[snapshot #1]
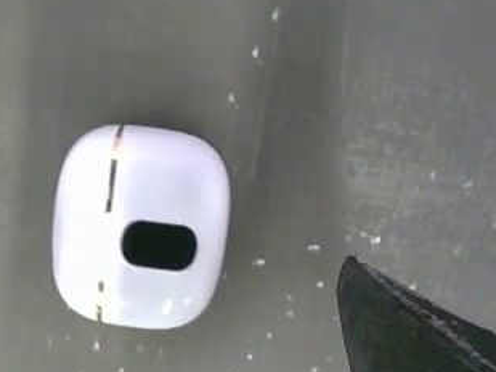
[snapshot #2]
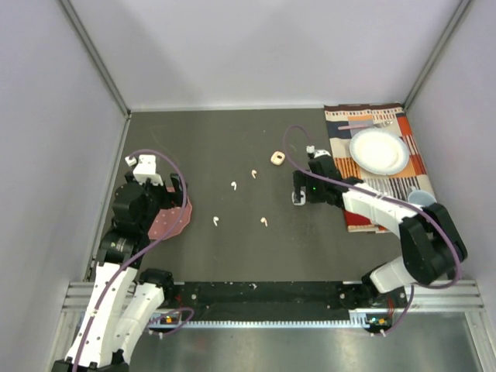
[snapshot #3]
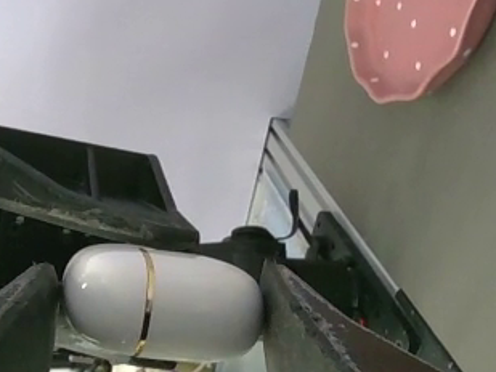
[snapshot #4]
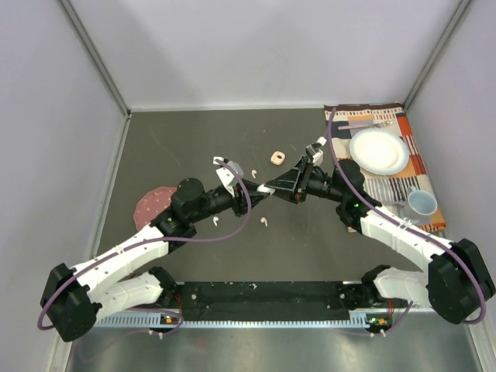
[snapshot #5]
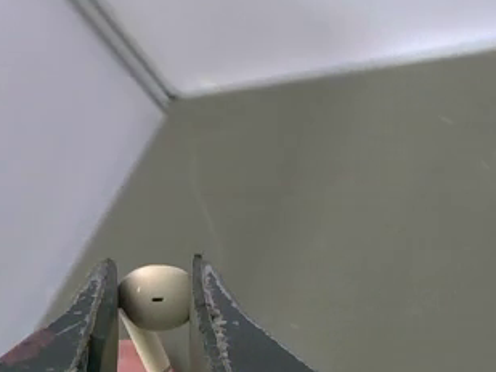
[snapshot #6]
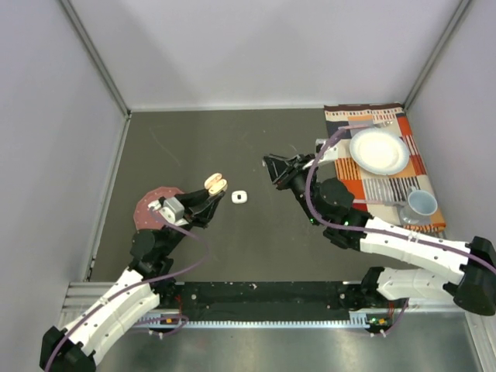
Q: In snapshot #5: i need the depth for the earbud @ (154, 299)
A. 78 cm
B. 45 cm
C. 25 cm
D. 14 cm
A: D
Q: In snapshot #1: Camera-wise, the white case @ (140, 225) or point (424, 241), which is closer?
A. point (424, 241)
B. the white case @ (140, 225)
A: B
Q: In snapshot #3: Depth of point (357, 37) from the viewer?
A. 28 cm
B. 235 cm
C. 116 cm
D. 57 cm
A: D
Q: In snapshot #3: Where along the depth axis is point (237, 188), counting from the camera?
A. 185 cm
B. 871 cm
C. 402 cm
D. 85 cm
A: D
